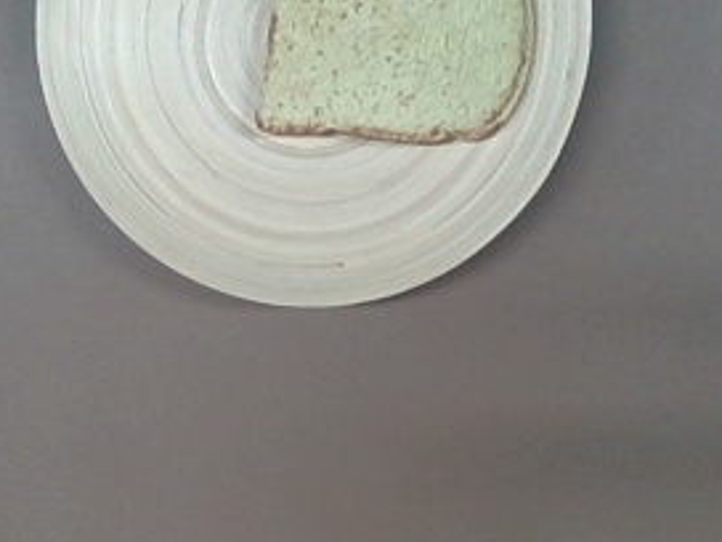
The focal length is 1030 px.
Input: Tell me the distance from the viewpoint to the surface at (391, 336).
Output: 24.5 inches.
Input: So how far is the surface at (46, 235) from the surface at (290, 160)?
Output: 6.1 inches.
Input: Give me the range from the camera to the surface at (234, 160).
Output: 23.5 inches.
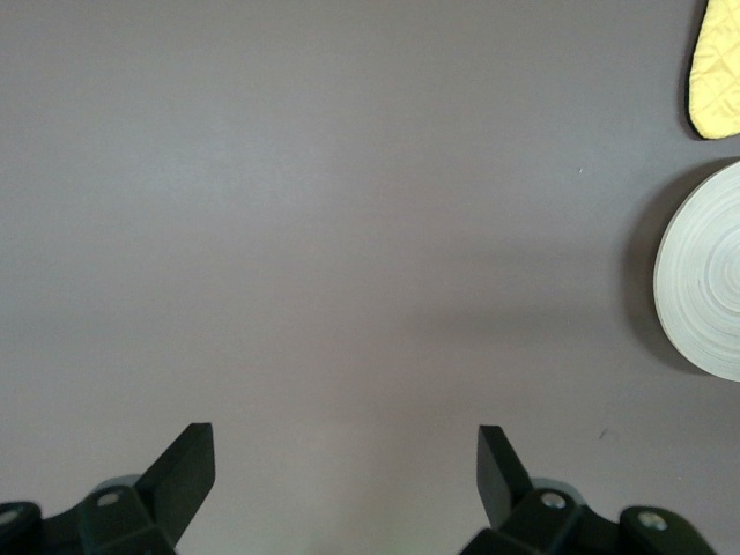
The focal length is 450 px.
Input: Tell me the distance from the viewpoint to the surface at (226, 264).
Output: 23.8 inches.
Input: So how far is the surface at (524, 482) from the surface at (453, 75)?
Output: 21.7 inches.
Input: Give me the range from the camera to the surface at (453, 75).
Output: 22.2 inches.
